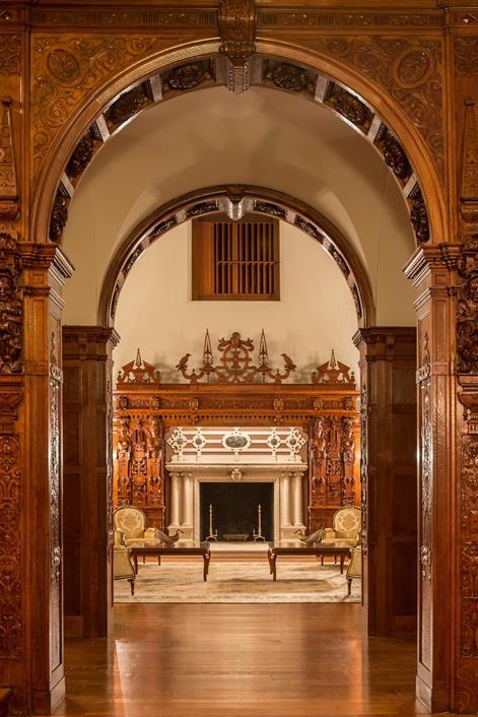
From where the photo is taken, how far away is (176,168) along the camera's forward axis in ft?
27.4

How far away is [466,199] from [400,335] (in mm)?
3132

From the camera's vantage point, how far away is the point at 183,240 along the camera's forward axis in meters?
16.2

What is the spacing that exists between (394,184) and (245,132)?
4.47 feet

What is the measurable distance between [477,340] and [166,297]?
36.1 feet

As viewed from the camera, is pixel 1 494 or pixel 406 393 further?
pixel 406 393

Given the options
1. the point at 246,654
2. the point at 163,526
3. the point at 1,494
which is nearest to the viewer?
the point at 1,494

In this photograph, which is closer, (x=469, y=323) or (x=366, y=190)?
(x=469, y=323)

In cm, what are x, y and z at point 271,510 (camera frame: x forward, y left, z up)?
(1615, -56, -264)

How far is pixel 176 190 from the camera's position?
877 centimetres

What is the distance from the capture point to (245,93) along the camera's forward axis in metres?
7.26

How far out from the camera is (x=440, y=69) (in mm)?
5702

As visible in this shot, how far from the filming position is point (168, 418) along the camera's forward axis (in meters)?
15.8

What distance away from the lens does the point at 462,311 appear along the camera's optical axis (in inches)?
217

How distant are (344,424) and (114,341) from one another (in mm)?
7381

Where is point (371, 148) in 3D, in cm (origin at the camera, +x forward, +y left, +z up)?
(785, -112, 176)

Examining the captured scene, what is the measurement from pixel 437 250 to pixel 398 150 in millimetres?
756

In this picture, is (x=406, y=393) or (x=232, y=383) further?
(x=232, y=383)

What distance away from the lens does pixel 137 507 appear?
607 inches

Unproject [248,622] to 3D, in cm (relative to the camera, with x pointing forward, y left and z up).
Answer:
(918, -9, -260)

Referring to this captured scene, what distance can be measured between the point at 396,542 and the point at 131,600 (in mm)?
3660

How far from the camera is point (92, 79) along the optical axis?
5698 millimetres

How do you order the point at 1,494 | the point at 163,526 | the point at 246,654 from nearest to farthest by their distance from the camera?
the point at 1,494 < the point at 246,654 < the point at 163,526
